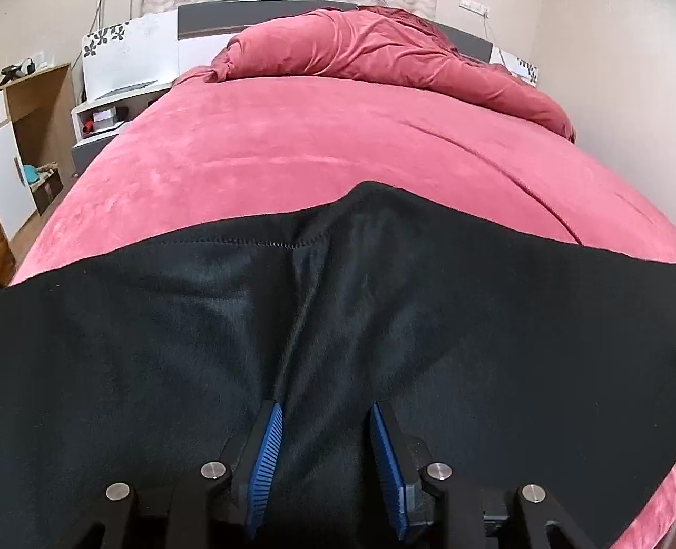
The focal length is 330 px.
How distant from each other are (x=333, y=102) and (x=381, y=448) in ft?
2.049

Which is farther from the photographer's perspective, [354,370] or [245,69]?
[245,69]

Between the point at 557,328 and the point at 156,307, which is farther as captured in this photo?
the point at 557,328

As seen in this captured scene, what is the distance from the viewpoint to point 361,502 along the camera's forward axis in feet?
0.300

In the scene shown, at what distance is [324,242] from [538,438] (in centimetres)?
14.6

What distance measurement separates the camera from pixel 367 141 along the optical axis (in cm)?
37.8

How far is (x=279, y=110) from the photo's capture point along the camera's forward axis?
48.2 cm

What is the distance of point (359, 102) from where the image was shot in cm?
60.3

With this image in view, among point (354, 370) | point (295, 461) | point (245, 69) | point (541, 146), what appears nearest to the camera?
point (295, 461)

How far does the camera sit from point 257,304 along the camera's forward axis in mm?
145

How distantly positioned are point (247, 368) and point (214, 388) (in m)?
0.016

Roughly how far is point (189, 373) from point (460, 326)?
0.414 feet

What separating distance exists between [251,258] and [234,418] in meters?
0.080

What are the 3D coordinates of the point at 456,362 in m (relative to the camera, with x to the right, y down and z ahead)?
(0.054, 0.039, 0.136)

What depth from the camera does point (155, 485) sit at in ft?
0.263

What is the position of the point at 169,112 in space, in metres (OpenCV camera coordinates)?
(-0.322, -0.333, 0.520)

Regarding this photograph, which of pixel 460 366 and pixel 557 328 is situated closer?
pixel 460 366

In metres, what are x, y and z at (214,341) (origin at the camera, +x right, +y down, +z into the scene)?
(-0.053, 0.027, 0.128)

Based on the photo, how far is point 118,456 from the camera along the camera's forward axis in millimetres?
84

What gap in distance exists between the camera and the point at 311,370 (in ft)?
0.415

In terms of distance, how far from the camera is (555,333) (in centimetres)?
15.5

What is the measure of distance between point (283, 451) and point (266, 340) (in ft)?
0.161

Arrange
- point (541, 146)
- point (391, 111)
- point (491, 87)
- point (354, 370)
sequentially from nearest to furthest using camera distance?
point (354, 370)
point (391, 111)
point (541, 146)
point (491, 87)
